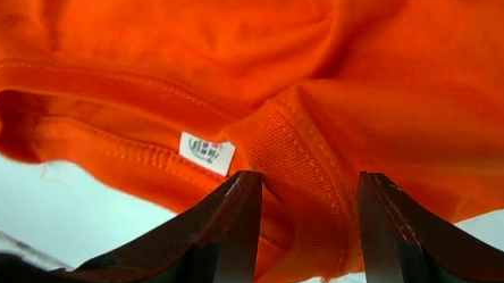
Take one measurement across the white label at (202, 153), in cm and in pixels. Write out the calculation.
True span ≈ 2.5 cm
Edges: (180, 149), (231, 160)
Apparent span = √((231 − 180)² + (160 − 149)²) = 52 px
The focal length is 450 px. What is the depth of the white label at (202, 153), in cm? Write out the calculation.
Distance = focal length × true span ÷ apparent span = 450 × 2.5 ÷ 52 = 21.6 cm
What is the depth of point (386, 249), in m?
0.090
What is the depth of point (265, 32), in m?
0.175
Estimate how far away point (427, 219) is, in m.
0.097
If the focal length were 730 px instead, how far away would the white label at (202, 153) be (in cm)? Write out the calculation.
Distance = focal length × true span ÷ apparent span = 730 × 2.5 ÷ 52 = 35.1 cm
